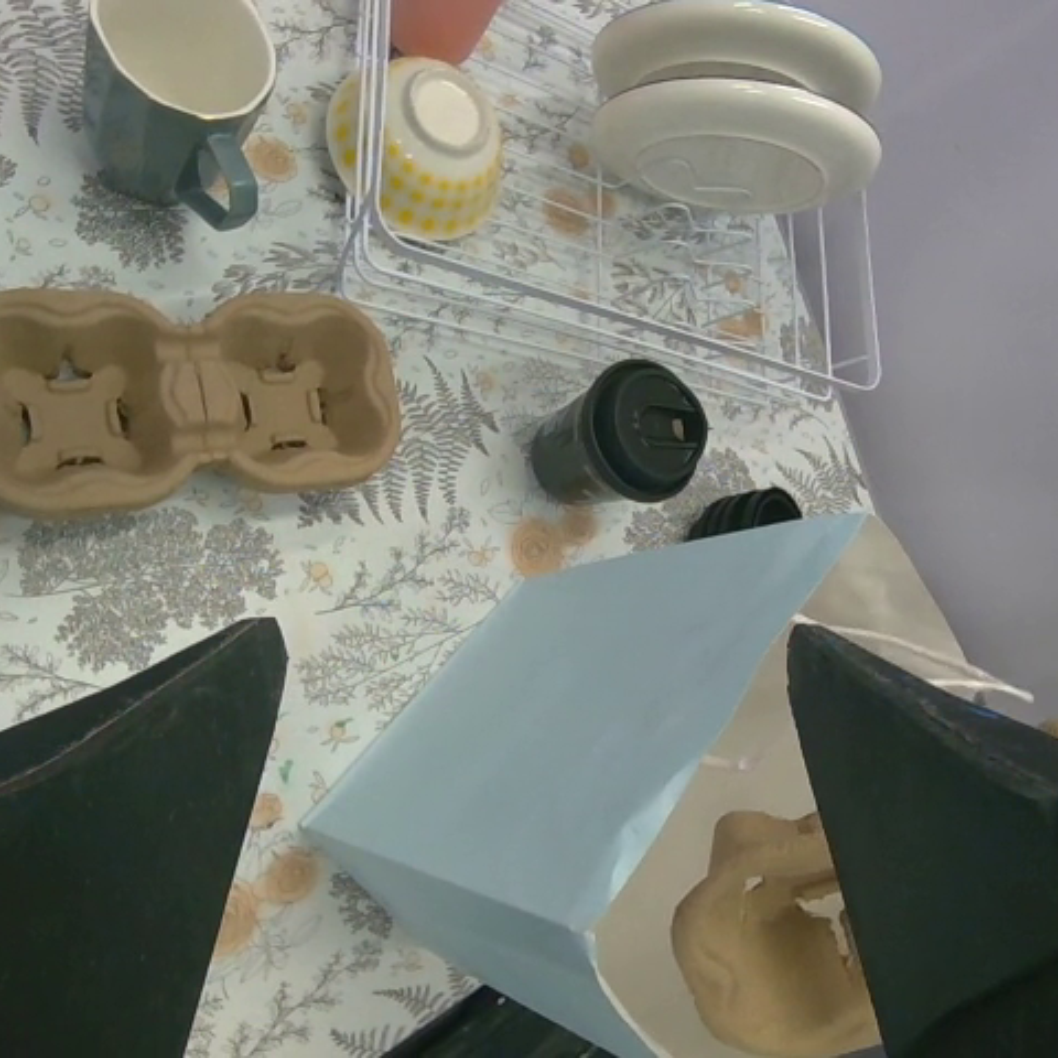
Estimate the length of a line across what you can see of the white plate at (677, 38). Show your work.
Real span ≈ 18.4 cm
Opposite edges: (596, 42), (875, 61)
Span in the image = √((875 − 596)² + (61 − 42)²) = 280 px
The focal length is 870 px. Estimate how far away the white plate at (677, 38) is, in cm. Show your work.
Depth = focal length × real span ÷ span in the image = 870 × 18.4 ÷ 280 = 57.2 cm
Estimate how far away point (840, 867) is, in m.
0.12
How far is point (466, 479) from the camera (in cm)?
57.4
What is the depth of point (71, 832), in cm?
8.3
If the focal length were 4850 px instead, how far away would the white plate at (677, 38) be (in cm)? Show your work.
Depth = focal length × real span ÷ span in the image = 4850 × 18.4 ÷ 280 = 318.7 cm
